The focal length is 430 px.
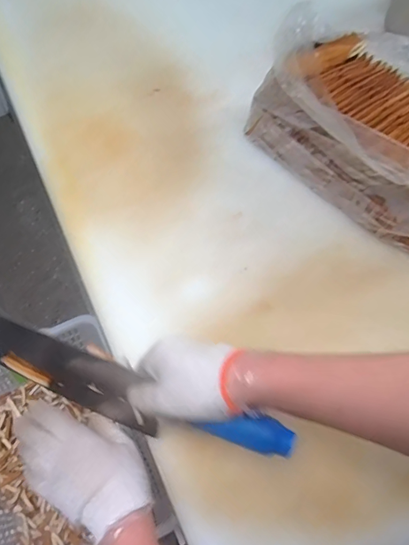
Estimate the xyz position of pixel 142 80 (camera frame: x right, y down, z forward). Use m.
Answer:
(-0.110, -0.323, 0.731)

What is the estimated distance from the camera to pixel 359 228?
60.8 cm

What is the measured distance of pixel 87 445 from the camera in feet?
1.28

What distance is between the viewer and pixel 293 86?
571mm

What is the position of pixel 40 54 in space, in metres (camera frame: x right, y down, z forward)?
(-0.273, -0.359, 0.692)

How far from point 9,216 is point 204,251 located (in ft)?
3.98

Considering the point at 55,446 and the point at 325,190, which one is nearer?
the point at 55,446

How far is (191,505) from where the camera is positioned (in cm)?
41.5

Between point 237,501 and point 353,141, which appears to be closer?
point 237,501

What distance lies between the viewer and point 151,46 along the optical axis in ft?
2.47

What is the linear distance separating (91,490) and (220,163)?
0.47 metres

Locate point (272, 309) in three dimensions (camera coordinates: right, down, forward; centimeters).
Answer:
(8.0, 4.7, 54.0)

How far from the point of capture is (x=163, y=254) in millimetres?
565

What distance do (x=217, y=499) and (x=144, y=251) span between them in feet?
1.00

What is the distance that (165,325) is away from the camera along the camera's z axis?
525 millimetres

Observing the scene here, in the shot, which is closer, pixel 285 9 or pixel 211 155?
pixel 211 155

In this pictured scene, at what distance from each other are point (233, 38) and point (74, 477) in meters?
0.86

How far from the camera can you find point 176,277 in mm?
553

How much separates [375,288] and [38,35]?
644 millimetres

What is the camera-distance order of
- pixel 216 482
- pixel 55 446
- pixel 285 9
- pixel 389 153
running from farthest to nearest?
pixel 285 9 → pixel 389 153 → pixel 216 482 → pixel 55 446

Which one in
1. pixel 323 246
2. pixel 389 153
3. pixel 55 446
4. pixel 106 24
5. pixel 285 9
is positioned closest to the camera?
pixel 55 446

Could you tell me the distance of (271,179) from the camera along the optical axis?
2.104 feet

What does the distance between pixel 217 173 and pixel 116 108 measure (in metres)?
0.23
